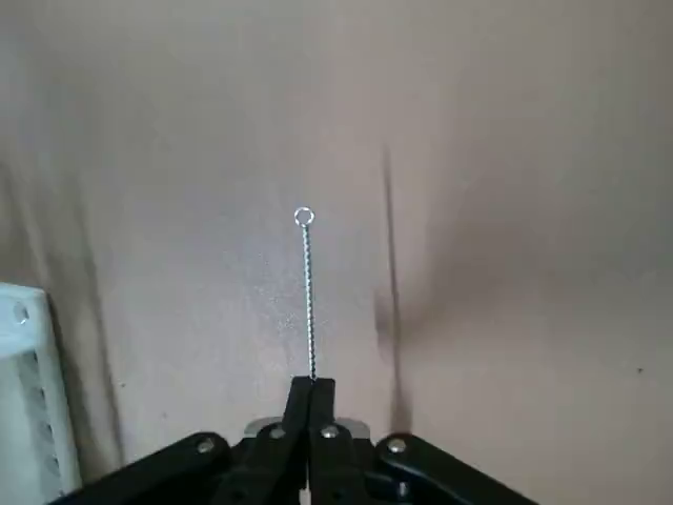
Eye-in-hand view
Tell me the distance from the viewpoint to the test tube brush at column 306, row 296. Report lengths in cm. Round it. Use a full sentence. Looking through the camera, the test tube brush at column 306, row 296 is about 19 centimeters away.
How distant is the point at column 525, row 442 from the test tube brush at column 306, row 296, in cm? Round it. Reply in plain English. Straight-line distance, the test tube brush at column 306, row 296 to the point at column 525, row 442: 11 centimeters.
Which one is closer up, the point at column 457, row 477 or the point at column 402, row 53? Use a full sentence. Of the point at column 457, row 477 and the point at column 402, row 53, the shallower in depth is the point at column 457, row 477.
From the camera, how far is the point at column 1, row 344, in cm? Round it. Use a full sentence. From the viewpoint of this photo, the point at column 1, row 344 is 25 centimeters away.
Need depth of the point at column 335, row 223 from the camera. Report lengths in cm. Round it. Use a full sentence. The z-distance from the camera to the point at column 335, row 223 is 18 centimeters.
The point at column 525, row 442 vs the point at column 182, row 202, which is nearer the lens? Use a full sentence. Depth-wise, of the point at column 525, row 442 and the point at column 182, row 202, the nearer is the point at column 525, row 442.
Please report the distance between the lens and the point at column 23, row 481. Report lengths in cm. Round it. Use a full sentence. The distance from the camera to the point at column 23, row 481 is 28 centimeters.
